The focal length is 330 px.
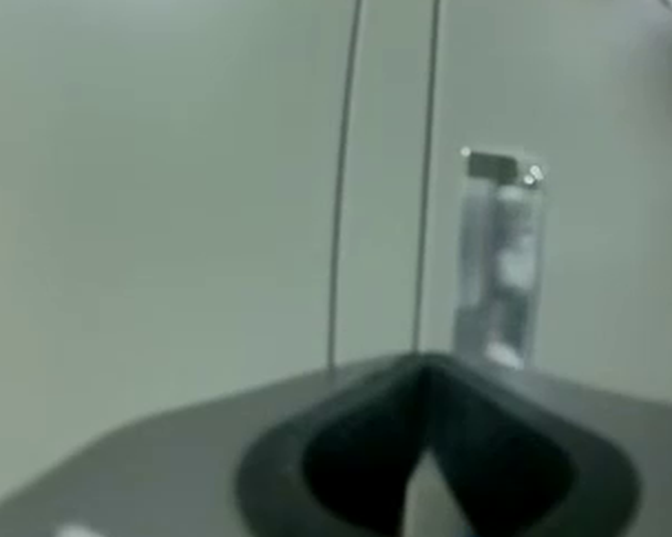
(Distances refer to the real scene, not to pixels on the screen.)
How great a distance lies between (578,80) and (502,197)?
0.08 m

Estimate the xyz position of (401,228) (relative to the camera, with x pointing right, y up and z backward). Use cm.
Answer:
(2.3, 1.4, -11.6)

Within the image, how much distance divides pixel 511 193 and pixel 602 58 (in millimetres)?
102

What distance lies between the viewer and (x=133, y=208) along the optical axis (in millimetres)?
102

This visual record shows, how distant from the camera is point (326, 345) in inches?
4.74

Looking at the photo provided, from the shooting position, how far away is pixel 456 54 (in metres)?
0.10

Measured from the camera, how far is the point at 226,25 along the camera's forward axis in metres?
0.09

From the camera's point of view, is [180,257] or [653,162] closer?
[180,257]

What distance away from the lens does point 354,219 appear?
11.3cm

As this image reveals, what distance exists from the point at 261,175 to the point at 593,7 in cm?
19.3

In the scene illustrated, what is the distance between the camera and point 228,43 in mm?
95

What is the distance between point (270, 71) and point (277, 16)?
0.068 ft

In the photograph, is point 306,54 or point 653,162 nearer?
point 306,54

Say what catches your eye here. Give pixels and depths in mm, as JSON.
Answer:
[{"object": "metal handle", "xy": [496, 253], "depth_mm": 124}]

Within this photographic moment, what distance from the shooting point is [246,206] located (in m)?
0.11

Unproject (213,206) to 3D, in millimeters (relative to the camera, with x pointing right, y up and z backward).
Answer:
(-39, 18, -105)

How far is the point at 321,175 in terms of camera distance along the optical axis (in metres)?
0.11
